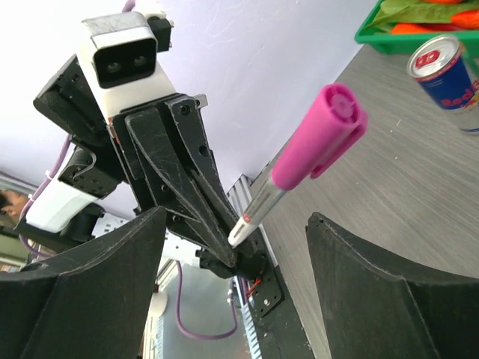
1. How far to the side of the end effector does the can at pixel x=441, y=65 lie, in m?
0.210 to the right
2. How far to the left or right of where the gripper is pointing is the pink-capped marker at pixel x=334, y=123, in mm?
24 to the right
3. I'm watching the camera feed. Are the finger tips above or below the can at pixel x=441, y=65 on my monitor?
below
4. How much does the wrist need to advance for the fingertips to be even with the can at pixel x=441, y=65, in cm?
20.1
